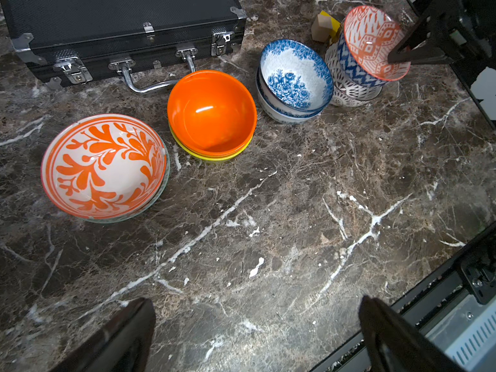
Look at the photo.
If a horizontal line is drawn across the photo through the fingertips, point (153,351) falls below it.
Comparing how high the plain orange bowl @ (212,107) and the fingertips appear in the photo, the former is higher.
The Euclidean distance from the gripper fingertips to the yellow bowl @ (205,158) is 201 mm.
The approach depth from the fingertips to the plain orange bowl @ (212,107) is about 255 mm.
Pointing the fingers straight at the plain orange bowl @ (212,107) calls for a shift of 63 mm to the left and 44 mm up.
